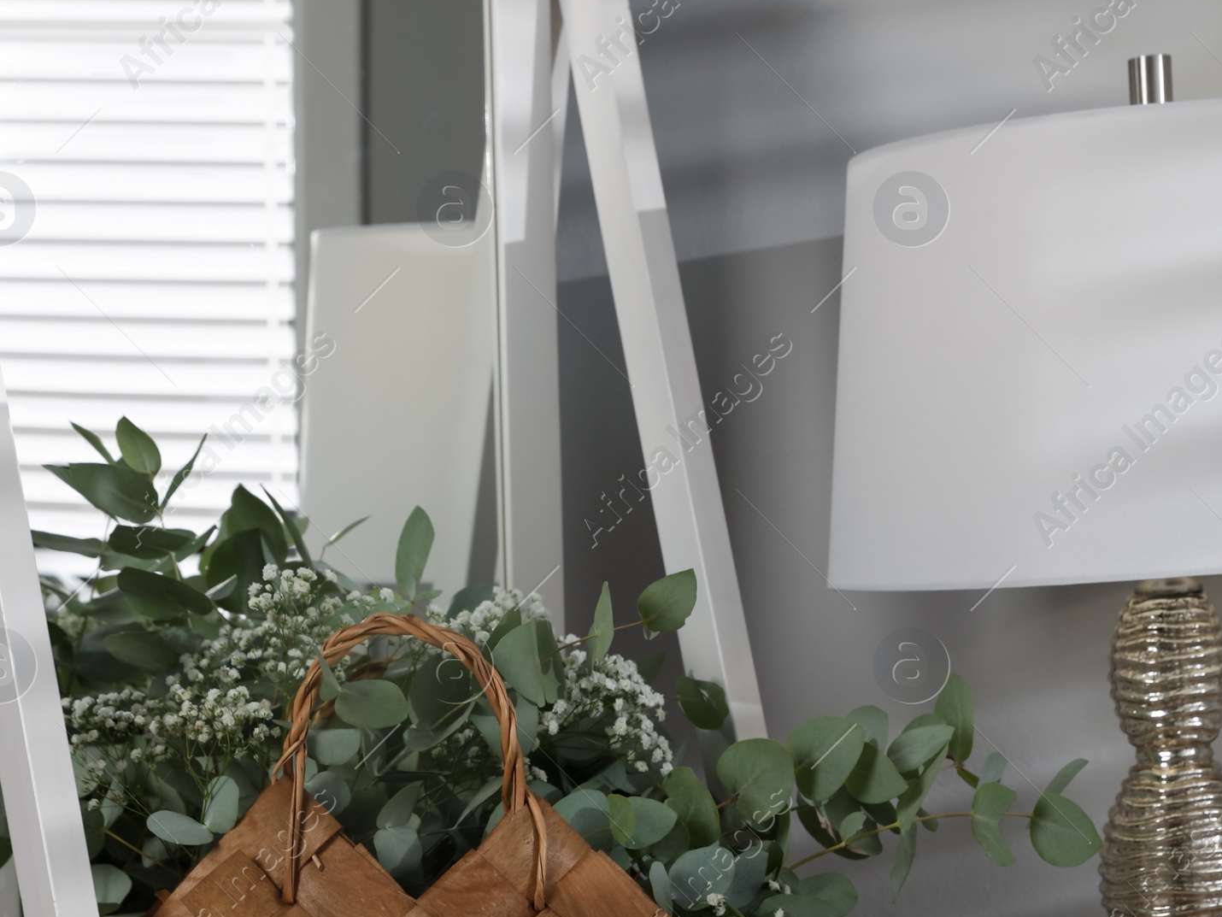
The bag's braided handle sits 1.6 m from the camera.
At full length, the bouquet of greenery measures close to 0.6 m.
